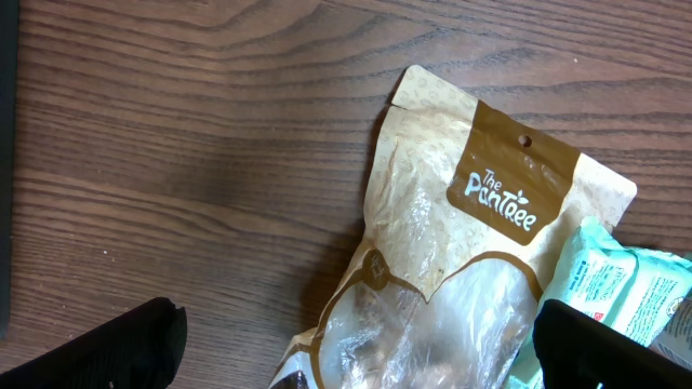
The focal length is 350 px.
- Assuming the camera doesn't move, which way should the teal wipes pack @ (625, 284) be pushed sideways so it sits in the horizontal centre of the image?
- Left.
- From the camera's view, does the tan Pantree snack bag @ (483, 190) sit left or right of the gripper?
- Right.
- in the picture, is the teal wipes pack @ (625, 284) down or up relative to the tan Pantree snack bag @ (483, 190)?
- Down.
